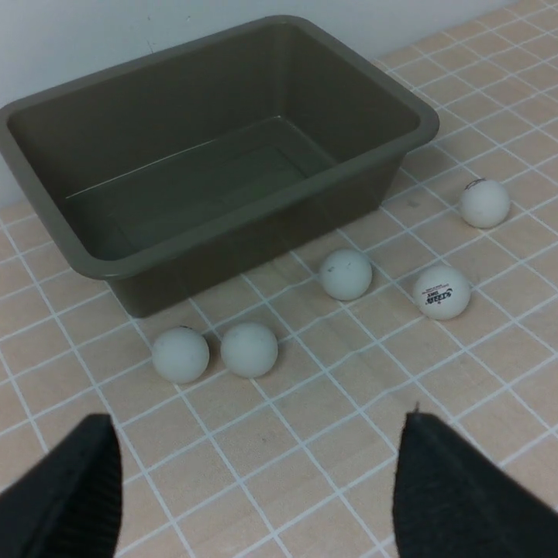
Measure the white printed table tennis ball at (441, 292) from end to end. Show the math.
Real size ~ 3.8 cm
Opposite edges: (417, 280), (466, 305)
Apparent size = sqrt((466 - 417)**2 + (305 - 280)**2) = 55 px
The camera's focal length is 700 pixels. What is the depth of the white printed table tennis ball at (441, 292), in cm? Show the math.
Depth = focal length * real size / apparent size = 700 * 3.8 / 55 = 48.4 cm
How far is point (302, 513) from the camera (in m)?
0.43
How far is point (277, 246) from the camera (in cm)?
55.5
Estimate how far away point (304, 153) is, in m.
0.66
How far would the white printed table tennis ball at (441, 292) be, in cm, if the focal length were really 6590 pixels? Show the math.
Depth = focal length * real size / apparent size = 6590 * 3.8 / 55 = 455.3 cm
